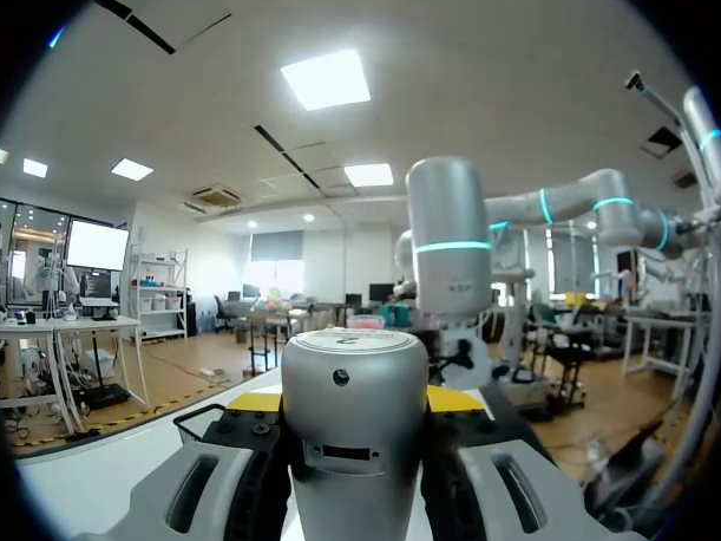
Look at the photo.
Less than 10 feet from the camera: is that where point (342,260) is? Return a boolean.
Answer: false
Between point (556,216) and point (328,258), which is at greater depth?
Answer: point (328,258)
Compare point (319,246) with point (496,350): which one is closer to the camera?
Answer: point (496,350)
What distance separates point (551,276) from the camera in feet?
Answer: 14.2
How much distance separates the camera from point (237,255) in feet?
Answer: 18.1
Based on this photo, what's the distance between point (342,260) and point (496,350) in feet?
Answer: 11.5
